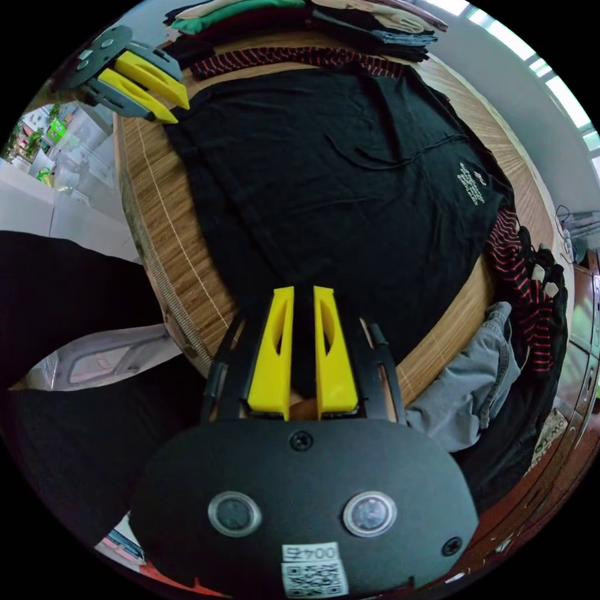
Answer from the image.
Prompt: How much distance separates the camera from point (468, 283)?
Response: The z-distance from the camera to point (468, 283) is 7 inches.

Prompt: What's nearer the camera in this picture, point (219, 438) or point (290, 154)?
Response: In this photo, of point (219, 438) and point (290, 154), the one closer to the camera is point (219, 438).

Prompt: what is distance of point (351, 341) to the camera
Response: Seen from the camera, point (351, 341) lies at a depth of 3 inches.

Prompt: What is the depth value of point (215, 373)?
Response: The distance between the lens and point (215, 373) is 3 inches.

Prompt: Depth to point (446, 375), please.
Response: Along the camera's viewing axis, point (446, 375) is 6 inches out.

